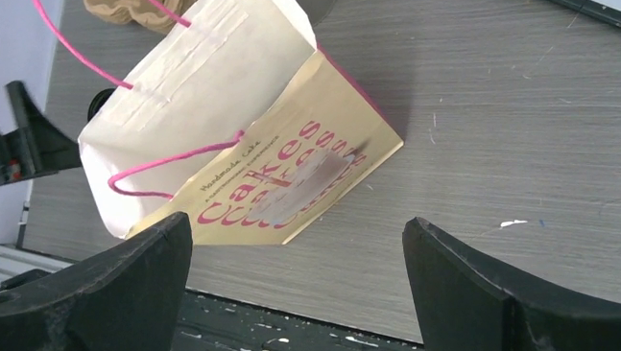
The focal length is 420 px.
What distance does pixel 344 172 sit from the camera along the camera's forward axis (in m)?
0.47

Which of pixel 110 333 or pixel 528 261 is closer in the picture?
pixel 110 333

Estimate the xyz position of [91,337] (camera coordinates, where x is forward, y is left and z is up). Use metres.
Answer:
(0.080, 0.043, -0.031)

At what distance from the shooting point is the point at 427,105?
514 millimetres

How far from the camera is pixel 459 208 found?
48.5 centimetres

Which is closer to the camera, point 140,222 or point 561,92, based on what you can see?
point 140,222

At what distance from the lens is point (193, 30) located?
0.34m

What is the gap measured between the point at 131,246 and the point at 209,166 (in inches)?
7.38

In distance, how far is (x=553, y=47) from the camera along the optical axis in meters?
0.47

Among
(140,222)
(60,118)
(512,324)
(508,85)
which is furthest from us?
(60,118)

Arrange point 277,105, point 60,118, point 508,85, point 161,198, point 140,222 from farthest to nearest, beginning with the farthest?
point 60,118 > point 508,85 > point 161,198 > point 140,222 > point 277,105

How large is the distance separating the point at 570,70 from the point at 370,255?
0.31m

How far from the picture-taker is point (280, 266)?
0.56m

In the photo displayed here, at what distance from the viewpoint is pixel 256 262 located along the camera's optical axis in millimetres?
577

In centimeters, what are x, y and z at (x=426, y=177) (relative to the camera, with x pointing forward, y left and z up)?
(50.4, -14.0, -0.3)

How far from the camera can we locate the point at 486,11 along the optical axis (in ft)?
1.64

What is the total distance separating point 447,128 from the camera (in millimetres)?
501

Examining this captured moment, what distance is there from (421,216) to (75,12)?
0.75 m

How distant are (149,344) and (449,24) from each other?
1.689ft

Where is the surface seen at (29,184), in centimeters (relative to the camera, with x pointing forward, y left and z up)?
(79.9, 55.1, -1.8)

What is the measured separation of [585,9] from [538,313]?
0.50 m

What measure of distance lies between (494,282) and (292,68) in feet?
1.30

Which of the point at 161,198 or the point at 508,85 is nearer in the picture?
the point at 161,198
